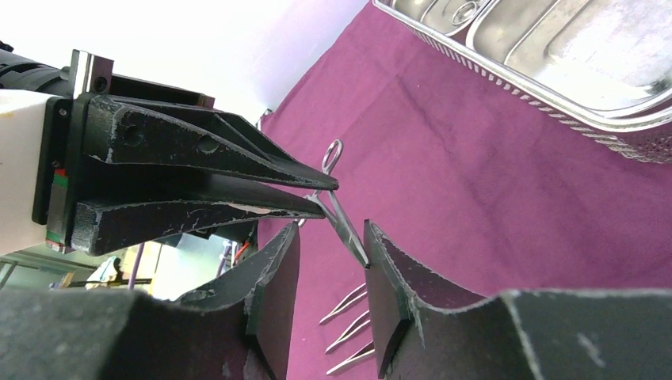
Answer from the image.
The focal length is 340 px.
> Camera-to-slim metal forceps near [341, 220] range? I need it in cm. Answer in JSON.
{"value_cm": 17.5}
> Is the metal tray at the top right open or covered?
The metal tray is open, with no lid on it.
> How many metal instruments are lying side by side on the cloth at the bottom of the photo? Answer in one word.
Three
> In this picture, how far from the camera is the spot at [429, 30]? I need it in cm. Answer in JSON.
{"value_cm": 29.0}
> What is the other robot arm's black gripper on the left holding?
It is holding a shiny metal instrument with a loop handle.
